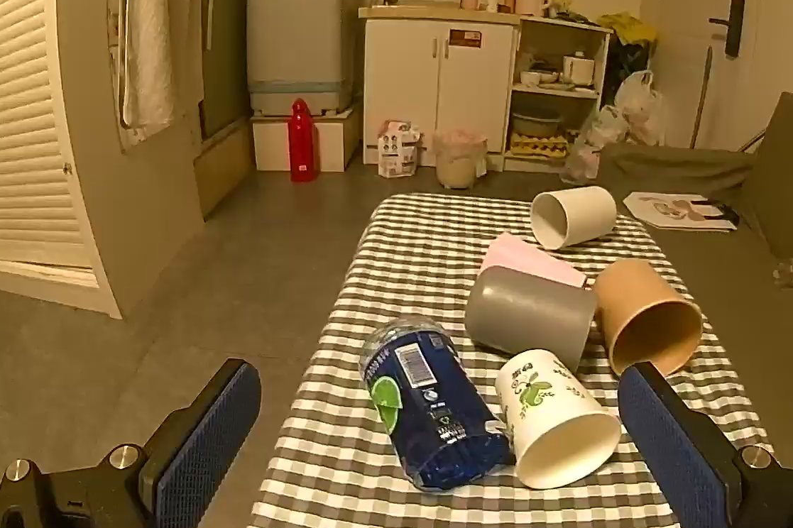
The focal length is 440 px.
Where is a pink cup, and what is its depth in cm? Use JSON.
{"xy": [529, 259], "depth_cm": 40.5}
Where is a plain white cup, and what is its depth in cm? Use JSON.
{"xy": [575, 216], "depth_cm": 50.6}
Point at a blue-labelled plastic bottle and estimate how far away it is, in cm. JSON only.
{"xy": [429, 411], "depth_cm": 23.5}
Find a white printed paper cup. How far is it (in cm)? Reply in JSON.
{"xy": [554, 419], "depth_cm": 23.4}
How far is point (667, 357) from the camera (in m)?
0.35
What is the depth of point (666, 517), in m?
0.22
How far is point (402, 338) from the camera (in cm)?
28.5
